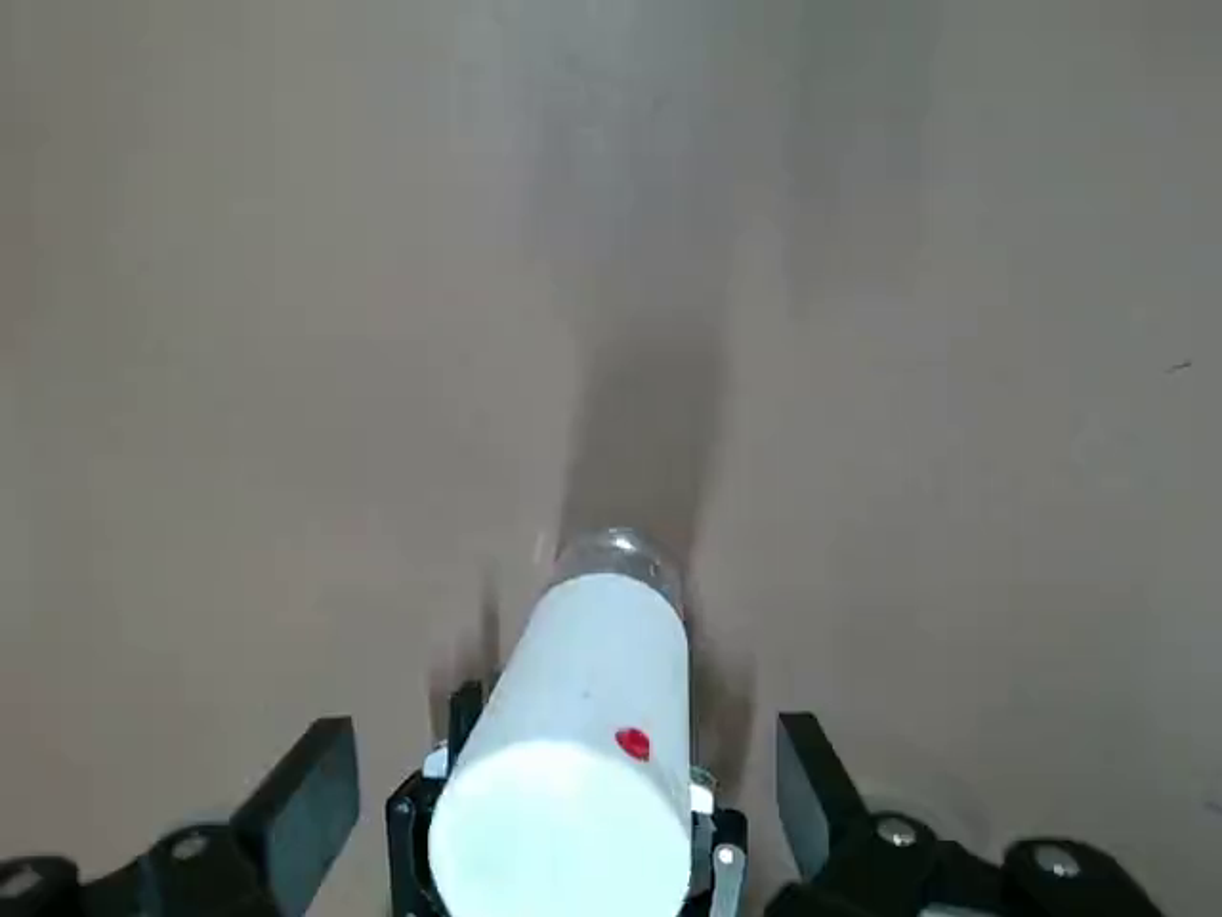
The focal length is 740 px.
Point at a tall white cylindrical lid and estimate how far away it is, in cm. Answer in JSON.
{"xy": [562, 816], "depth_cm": 16.0}
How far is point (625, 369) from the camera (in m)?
0.320
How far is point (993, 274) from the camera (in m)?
0.302
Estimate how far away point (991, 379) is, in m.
0.310
